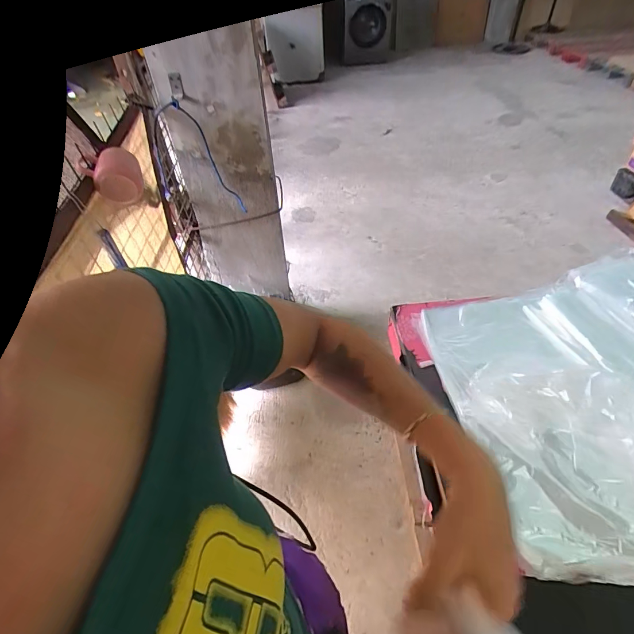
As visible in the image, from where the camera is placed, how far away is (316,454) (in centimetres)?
154.6

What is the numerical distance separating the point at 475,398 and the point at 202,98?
3.505 ft

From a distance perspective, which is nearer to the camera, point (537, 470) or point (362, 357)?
point (362, 357)

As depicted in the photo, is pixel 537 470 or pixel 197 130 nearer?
pixel 537 470

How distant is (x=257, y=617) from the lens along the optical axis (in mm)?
225

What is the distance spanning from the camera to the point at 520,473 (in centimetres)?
53.4

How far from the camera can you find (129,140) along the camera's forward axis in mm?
1068

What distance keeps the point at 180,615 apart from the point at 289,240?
7.990ft

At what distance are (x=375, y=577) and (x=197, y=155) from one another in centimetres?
143.0

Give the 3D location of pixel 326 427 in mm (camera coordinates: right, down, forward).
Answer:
(40, 461, 1631)

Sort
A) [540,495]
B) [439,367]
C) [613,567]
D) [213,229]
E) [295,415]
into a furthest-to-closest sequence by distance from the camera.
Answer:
1. [295,415]
2. [213,229]
3. [439,367]
4. [540,495]
5. [613,567]

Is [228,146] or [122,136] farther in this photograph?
[228,146]

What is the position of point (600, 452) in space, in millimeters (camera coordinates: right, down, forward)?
(394, 189, 544)

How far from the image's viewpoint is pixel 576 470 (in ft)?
1.745

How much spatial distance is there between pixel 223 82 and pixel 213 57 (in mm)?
63

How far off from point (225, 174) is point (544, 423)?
1155 millimetres

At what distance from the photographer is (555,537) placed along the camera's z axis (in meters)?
0.479

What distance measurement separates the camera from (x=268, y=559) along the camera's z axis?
9.70 inches

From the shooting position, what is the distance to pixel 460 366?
0.670 m

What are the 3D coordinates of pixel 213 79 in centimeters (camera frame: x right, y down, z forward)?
(-28.7, -66.1, 108.8)

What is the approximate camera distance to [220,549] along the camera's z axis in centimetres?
21.7

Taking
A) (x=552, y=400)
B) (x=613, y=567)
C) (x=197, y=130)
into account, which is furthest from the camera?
(x=197, y=130)

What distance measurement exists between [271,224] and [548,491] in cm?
120.9
